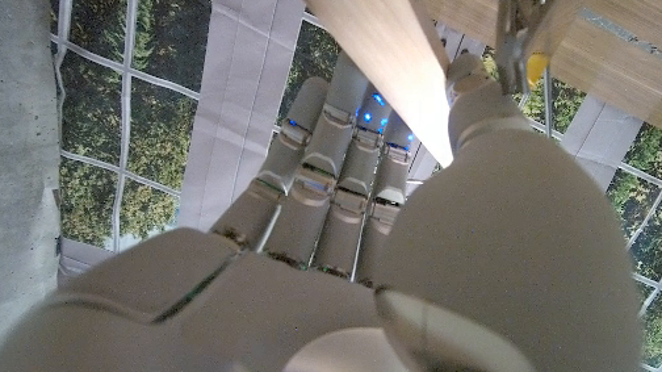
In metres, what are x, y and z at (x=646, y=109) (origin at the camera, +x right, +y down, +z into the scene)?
(0.567, -0.127, 0.464)

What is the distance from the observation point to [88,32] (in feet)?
1.988

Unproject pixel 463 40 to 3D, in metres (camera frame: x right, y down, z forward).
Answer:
(0.250, -0.252, 0.534)

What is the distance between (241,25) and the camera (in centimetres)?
57.6

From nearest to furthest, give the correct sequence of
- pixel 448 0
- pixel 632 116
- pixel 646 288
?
pixel 448 0 < pixel 632 116 < pixel 646 288

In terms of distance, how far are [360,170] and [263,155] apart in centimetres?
53.9

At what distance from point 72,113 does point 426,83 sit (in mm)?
773

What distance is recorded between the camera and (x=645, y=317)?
0.632 meters

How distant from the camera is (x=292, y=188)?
111 millimetres

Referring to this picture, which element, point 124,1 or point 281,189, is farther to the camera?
point 124,1

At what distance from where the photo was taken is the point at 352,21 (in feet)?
0.299

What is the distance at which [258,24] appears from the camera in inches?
22.55

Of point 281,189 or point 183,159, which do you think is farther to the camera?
point 183,159

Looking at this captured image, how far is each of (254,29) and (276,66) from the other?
2.65 inches

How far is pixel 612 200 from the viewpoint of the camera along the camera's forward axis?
1.910 ft

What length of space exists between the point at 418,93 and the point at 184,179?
658mm

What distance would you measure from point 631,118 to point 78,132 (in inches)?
44.67

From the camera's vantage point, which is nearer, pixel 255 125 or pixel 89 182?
pixel 255 125

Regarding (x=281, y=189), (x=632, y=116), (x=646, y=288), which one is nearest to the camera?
(x=281, y=189)

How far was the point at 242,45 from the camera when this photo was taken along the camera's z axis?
58.6cm

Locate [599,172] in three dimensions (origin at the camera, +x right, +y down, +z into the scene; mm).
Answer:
(588, -27, 572)

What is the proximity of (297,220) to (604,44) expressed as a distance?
43.7 centimetres

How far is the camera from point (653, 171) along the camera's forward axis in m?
0.562
